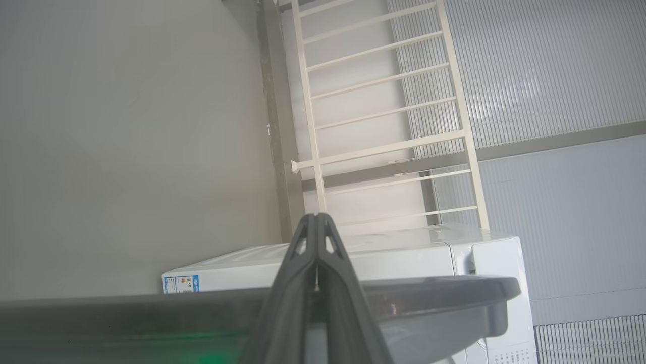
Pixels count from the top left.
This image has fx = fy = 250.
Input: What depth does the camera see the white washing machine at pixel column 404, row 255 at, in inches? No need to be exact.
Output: It's roughly 17 inches from the lens.
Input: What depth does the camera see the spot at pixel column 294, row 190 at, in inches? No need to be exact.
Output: It's roughly 49 inches from the lens.
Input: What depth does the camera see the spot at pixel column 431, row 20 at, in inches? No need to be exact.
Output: It's roughly 47 inches from the lens.
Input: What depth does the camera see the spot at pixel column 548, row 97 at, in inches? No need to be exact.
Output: It's roughly 41 inches from the lens.
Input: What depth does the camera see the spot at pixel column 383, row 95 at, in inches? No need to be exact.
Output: It's roughly 48 inches from the lens.
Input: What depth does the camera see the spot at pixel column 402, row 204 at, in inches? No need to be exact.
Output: It's roughly 47 inches from the lens.
